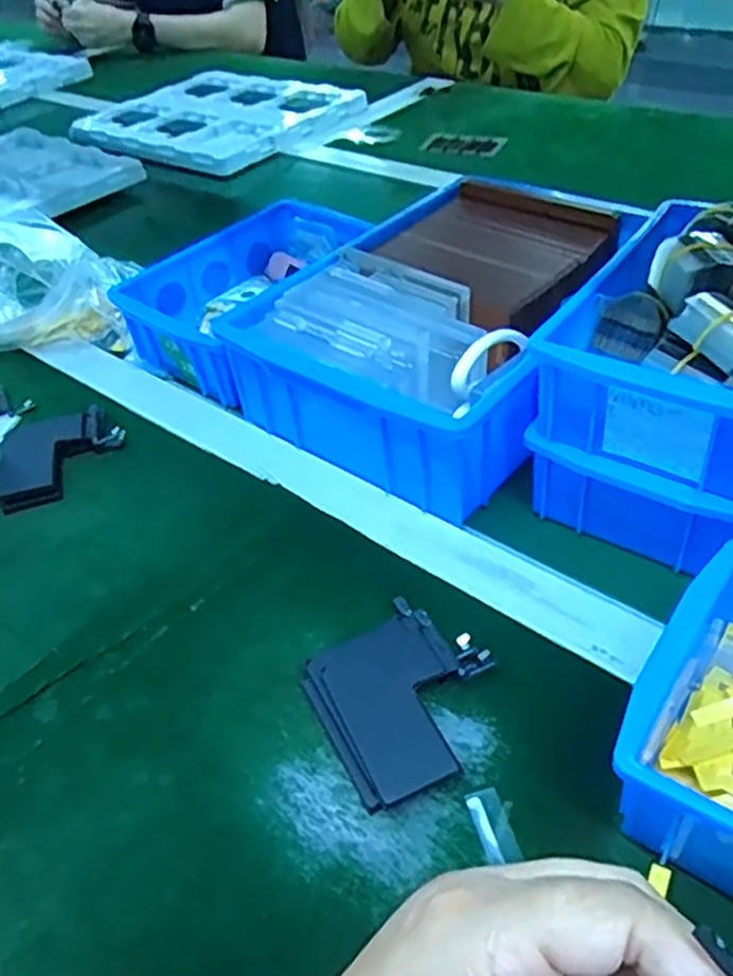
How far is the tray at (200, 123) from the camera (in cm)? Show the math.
Edges: (70, 136), (366, 97)
Real size ~ 41.7 cm
Apparent size = sqrt((366 - 70)**2 + (136 - 97)**2) = 299 px
Focal length ~ 770 px
Depth = focal length * real size / apparent size = 770 * 41.7 / 299 = 107.4 cm
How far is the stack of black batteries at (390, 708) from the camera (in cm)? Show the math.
Edges: (373, 629), (451, 778)
Real size ~ 8.1 cm
Apparent size = sqrt((451 - 373)**2 + (778 - 629)**2) = 168 px
Depth = focal length * real size / apparent size = 770 * 8.1 / 168 = 37.1 cm
